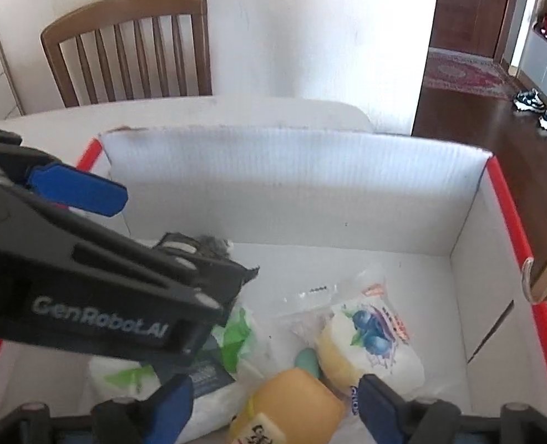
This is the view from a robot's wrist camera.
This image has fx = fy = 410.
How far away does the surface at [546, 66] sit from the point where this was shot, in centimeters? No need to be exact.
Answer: 202
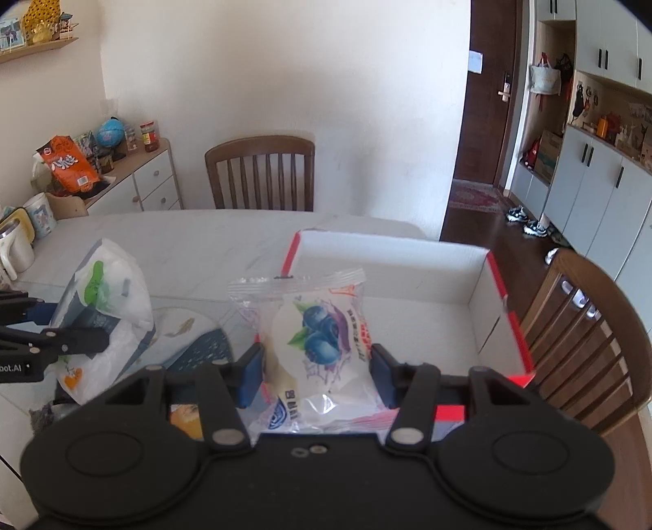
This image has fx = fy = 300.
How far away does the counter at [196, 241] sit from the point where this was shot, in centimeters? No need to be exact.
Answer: 60
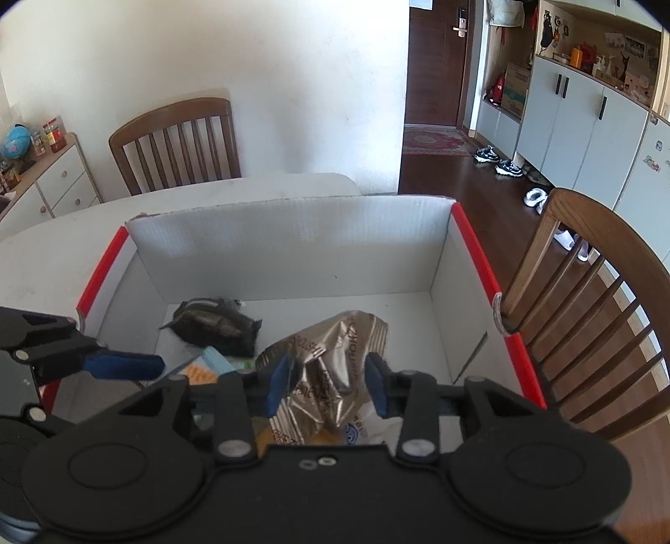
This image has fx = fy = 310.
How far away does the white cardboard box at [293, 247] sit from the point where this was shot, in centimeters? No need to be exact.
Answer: 25
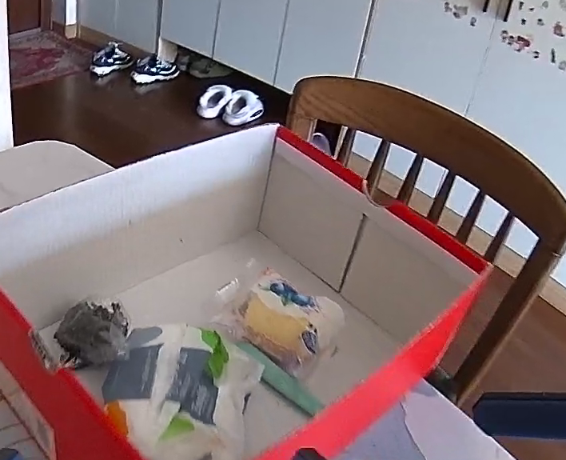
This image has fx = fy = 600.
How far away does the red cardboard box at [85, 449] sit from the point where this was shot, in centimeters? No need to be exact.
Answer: 26
